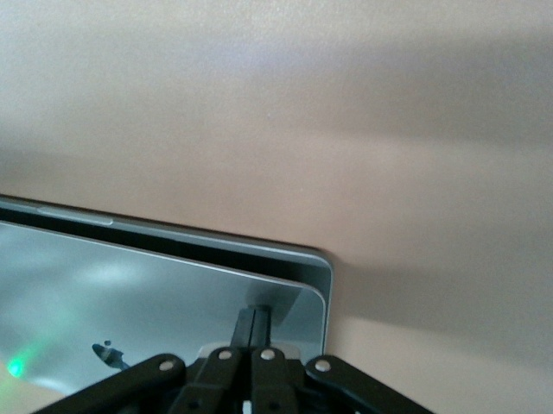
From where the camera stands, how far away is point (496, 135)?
0.403ft

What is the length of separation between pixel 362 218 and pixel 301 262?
0.119 ft

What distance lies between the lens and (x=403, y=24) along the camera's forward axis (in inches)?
4.54

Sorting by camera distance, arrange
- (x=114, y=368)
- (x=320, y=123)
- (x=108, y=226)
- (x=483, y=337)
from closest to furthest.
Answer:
(x=320, y=123)
(x=483, y=337)
(x=108, y=226)
(x=114, y=368)

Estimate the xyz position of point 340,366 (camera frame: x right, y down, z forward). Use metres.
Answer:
(0.020, 0.052, 0.109)

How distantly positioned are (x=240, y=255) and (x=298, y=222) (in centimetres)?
3.5

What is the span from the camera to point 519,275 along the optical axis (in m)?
0.145

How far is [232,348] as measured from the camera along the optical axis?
4.77 inches

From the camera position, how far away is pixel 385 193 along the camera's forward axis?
0.145 meters

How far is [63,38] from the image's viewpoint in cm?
15.4

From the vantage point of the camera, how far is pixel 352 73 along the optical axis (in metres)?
0.127

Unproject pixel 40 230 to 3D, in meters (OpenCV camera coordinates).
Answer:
(-0.132, 0.012, 0.184)

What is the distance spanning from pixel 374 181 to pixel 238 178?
63mm

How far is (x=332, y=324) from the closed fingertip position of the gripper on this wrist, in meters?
0.048

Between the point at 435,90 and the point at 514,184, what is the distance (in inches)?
1.93

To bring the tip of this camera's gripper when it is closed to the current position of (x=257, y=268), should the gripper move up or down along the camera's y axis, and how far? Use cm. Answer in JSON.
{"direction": "up", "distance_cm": 2.9}

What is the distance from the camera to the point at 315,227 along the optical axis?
6.39 inches

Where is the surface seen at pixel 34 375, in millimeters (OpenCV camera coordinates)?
(-219, 151, 298)

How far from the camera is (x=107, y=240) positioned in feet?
0.635

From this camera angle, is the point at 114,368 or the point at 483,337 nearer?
the point at 483,337

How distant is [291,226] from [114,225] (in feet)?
0.332

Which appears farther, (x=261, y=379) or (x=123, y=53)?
(x=123, y=53)

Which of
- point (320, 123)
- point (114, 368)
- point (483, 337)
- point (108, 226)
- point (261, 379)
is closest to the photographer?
point (261, 379)

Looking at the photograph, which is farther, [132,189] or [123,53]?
[132,189]

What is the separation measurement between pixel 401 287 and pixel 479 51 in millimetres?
107

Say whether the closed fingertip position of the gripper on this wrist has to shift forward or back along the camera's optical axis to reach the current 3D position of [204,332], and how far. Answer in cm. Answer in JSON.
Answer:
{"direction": "forward", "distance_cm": 2.7}

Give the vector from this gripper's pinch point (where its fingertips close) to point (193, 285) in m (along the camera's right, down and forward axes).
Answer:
(-0.033, -0.020, 0.008)
